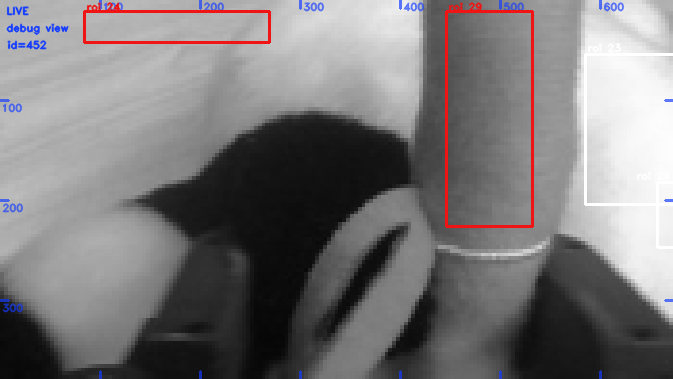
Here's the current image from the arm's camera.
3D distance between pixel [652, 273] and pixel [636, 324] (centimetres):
3
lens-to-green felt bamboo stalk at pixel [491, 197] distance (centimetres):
8
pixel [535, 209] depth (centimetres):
8
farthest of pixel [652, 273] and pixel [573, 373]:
pixel [652, 273]
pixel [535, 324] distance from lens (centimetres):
9
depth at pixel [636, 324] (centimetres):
7
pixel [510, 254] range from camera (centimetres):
8
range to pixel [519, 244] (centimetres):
8
